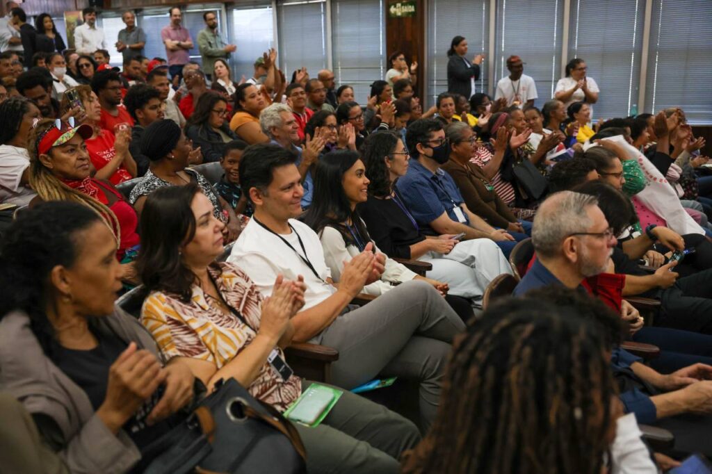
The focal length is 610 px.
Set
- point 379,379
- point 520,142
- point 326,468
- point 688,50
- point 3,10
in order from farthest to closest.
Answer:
1. point 3,10
2. point 688,50
3. point 520,142
4. point 379,379
5. point 326,468

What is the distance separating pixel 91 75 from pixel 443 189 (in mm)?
4662

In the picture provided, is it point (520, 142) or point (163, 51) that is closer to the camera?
point (520, 142)

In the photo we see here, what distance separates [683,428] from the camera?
176cm

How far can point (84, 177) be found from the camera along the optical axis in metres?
2.58

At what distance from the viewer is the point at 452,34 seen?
8.92 metres

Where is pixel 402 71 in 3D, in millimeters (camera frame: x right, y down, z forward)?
(645, -2281, 8375)

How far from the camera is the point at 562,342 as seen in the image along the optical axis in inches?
36.8

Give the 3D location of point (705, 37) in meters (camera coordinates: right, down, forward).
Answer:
(4.60, -2.63, 8.02)

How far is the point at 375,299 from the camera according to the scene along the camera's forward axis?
2.20m

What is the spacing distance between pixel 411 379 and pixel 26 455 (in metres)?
1.33

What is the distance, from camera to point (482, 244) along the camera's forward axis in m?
3.11

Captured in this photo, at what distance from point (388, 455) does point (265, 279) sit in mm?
739

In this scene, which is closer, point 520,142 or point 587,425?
point 587,425

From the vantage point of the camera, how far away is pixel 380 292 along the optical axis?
2596 mm

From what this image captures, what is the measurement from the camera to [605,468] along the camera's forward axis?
3.85ft

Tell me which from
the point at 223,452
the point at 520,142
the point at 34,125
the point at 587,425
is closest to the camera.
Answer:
the point at 587,425

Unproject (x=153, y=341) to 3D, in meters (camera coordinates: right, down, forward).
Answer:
(-0.51, 0.26, 1.54)

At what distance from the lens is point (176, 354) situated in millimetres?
1574

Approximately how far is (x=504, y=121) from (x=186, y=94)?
316 cm

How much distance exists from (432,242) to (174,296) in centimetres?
173

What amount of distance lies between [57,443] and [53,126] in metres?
1.67
